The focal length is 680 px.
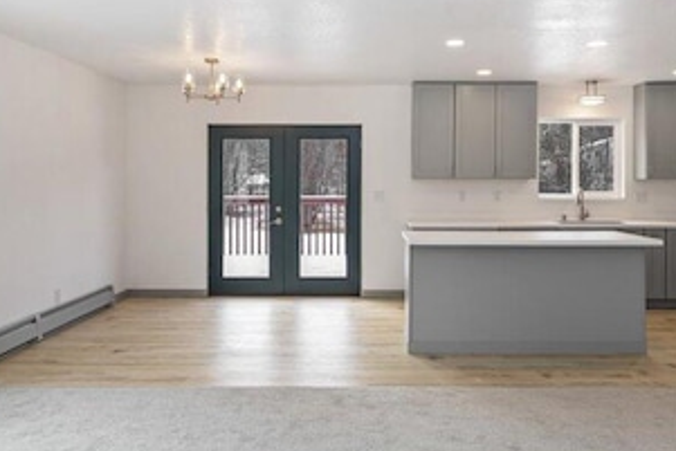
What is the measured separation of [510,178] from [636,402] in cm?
380

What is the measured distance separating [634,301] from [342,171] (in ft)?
12.0

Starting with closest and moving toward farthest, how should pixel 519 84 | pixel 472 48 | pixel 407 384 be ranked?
pixel 407 384
pixel 472 48
pixel 519 84

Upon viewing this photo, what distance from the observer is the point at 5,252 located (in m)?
5.42

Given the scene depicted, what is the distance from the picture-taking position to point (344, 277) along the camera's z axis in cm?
799

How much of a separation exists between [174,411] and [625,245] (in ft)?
11.5

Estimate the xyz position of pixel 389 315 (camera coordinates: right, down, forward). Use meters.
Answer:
(0.54, 0.90, 6.93)

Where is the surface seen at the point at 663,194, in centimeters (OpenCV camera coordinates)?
(380, -38, 770)

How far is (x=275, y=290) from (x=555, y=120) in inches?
152

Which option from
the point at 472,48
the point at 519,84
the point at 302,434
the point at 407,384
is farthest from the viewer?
the point at 519,84

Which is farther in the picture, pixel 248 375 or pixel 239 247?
pixel 239 247

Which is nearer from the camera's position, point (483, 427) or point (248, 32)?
point (483, 427)

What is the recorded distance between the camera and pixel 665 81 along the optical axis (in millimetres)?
7264

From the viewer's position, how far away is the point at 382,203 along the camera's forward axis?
25.7 feet

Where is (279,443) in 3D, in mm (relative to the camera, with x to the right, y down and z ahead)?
(-296, 1126, 3634)

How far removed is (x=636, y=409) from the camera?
4089mm

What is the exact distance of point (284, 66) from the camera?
648cm

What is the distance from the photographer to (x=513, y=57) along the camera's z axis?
596 cm

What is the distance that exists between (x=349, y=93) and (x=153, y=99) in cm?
230

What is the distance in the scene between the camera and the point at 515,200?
7810 millimetres

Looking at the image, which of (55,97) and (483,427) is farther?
(55,97)

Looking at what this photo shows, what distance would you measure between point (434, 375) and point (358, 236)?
3.18m

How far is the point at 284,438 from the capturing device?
3.70 m
